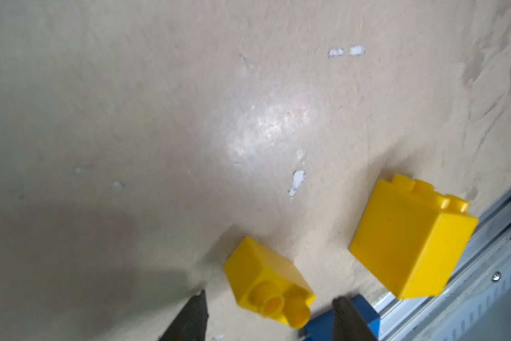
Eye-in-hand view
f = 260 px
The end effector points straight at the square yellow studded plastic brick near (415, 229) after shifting 6.3 cm right and 1.2 cm up.
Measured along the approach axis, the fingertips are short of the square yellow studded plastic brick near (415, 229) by 2.7 cm.
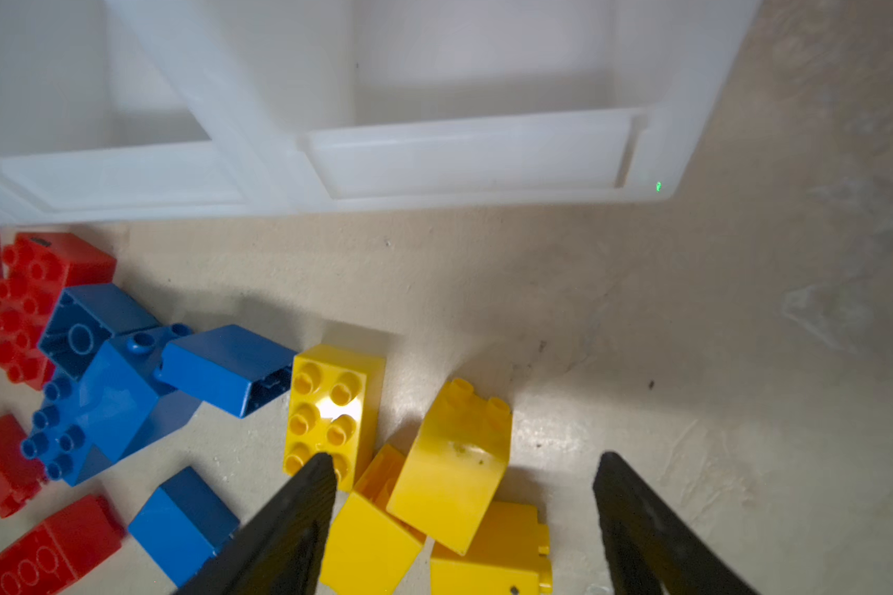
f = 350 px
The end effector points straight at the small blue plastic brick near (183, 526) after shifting 13.1 cm left and 8.5 cm down.
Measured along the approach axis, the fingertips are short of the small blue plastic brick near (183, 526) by 3.8 cm.
